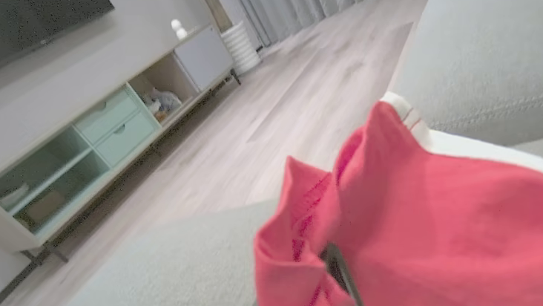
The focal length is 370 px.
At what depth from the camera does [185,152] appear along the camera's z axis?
230.4 cm

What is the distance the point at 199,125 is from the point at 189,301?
2462 mm

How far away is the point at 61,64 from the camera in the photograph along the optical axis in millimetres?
2388

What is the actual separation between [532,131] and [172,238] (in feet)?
1.452

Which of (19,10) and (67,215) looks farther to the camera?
(19,10)

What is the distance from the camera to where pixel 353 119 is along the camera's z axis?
1.436m

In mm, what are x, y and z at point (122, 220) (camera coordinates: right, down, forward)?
(-743, 342, 1865)

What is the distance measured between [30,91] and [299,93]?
4.866 ft

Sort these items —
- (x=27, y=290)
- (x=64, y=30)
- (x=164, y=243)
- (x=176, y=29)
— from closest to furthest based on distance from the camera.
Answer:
(x=164, y=243) → (x=27, y=290) → (x=64, y=30) → (x=176, y=29)

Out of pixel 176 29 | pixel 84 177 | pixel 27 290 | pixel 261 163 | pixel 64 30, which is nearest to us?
pixel 261 163

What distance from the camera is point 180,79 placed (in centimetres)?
273.6

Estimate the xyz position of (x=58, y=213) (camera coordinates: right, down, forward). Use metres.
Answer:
(-1.057, 0.303, 1.874)

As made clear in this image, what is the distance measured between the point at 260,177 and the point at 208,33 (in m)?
1.814

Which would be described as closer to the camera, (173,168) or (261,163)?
(261,163)

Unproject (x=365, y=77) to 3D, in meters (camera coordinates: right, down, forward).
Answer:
(0.431, -0.339, 1.739)

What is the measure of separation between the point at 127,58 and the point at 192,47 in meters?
0.450

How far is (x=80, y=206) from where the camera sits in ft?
6.228

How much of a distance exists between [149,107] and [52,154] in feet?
2.432

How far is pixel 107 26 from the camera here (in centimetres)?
270.4

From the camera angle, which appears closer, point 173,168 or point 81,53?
point 173,168

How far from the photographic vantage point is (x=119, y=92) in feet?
7.329

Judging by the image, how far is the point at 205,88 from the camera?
279.8 cm

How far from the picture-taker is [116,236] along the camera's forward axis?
68.57 inches
